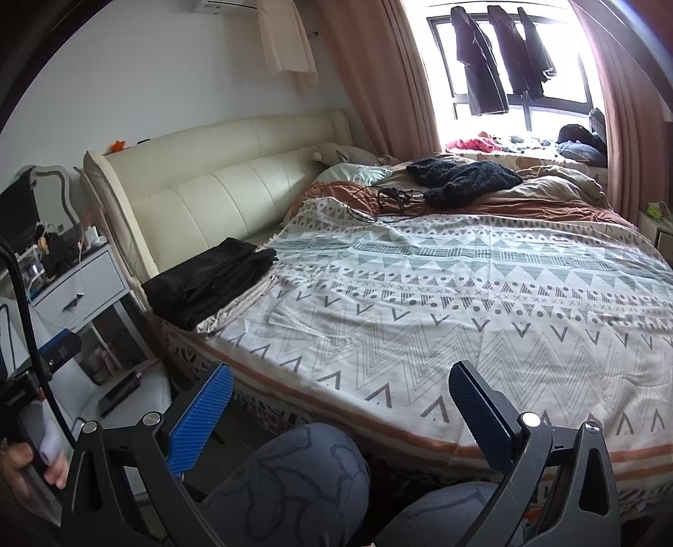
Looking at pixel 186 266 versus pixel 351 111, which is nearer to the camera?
pixel 186 266

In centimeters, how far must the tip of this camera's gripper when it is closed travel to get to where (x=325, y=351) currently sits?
31.2

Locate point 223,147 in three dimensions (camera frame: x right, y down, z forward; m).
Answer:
(-0.564, -0.692, 1.036)

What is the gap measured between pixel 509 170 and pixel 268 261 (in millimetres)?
1201

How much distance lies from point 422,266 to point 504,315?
0.282 m

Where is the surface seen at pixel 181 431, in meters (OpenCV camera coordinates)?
(-0.055, 0.049, 0.068)

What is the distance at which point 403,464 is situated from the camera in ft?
0.931

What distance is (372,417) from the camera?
305 millimetres

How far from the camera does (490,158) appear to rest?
1.346 m

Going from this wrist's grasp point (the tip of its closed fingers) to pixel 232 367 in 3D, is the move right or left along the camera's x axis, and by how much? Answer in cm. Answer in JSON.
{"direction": "left", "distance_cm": 20.7}

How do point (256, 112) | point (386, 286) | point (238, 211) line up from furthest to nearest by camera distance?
point (256, 112), point (238, 211), point (386, 286)

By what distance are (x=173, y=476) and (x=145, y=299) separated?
976 millimetres

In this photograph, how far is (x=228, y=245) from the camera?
0.759 meters

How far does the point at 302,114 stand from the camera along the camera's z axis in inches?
60.35

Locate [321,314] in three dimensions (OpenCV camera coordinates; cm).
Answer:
(-3.7, 5.2, 53.8)

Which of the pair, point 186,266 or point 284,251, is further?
point 284,251

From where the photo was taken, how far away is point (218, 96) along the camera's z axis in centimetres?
104.0

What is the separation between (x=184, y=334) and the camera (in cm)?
59.4

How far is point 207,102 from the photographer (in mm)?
1004

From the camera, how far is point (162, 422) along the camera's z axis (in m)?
0.067

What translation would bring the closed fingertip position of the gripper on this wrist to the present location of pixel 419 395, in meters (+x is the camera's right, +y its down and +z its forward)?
(0.108, 0.106, 0.189)

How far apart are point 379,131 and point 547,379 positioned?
1.863 meters

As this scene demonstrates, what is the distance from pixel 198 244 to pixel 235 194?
12.12 inches

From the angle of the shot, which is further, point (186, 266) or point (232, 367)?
point (186, 266)

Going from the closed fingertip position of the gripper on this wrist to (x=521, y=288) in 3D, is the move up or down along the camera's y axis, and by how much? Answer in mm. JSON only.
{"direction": "up", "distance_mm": 39}

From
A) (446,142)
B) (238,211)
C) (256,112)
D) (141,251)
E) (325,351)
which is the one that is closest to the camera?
(325,351)

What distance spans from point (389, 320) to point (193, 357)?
52.7 cm
